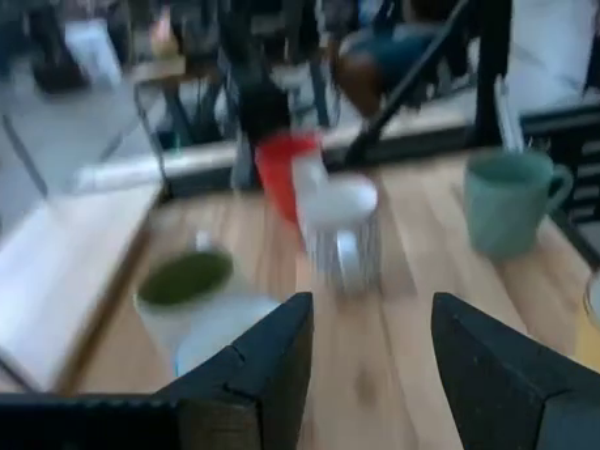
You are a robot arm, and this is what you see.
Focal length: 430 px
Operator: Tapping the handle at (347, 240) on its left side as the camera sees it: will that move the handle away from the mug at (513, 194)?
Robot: no
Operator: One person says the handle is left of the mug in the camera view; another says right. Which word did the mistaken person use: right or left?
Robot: right
